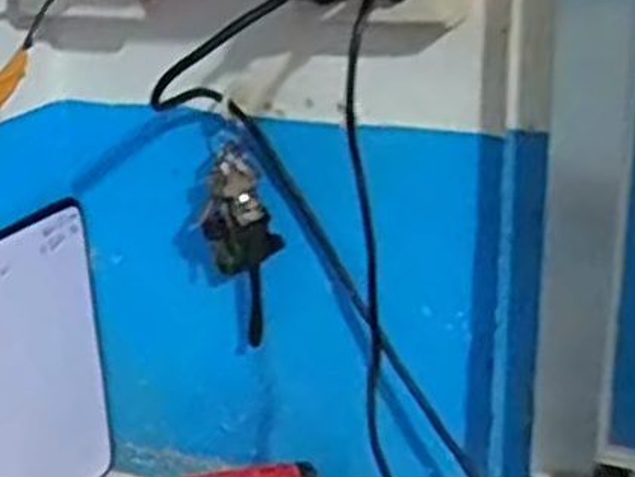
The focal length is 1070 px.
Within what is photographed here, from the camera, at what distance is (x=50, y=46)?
3.043 feet

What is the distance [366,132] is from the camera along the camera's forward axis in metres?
0.846

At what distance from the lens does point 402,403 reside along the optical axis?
913 millimetres

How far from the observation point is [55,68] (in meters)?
0.935

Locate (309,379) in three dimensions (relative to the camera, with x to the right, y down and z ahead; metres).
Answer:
(-0.008, 0.125, 0.957)

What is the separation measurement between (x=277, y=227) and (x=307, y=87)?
11.7cm

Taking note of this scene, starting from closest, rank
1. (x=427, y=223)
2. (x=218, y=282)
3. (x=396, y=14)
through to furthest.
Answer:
(x=396, y=14) < (x=427, y=223) < (x=218, y=282)

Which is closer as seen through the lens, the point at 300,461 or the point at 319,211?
the point at 319,211

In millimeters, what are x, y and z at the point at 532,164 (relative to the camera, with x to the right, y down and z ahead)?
(150, -52, 781)

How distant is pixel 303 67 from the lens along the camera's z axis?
86.3 centimetres

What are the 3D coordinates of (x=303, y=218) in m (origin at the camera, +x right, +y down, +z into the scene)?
(-0.012, -0.016, 0.887)

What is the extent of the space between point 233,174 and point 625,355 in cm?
32.8

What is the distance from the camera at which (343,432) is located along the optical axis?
0.964 metres

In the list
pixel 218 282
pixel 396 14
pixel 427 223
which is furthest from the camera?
pixel 218 282

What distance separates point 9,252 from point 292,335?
0.841 ft

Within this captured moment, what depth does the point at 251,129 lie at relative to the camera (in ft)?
2.881

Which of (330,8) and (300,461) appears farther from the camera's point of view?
(300,461)

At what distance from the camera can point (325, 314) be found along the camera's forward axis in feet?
3.018

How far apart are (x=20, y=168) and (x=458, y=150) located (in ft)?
1.210

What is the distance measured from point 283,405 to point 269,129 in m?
0.262

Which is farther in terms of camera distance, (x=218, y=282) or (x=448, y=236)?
(x=218, y=282)

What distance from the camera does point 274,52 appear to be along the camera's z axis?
0.870m

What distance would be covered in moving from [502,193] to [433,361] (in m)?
0.159
